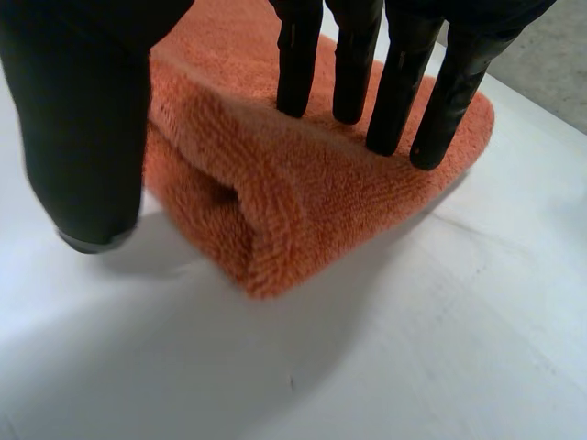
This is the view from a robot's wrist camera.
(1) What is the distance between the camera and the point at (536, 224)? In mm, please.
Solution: approx. 242 millimetres
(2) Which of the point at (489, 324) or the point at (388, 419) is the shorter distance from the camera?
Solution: the point at (388, 419)
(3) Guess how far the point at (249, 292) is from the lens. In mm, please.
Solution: approx. 115 millimetres
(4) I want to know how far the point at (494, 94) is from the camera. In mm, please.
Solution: approx. 492 millimetres
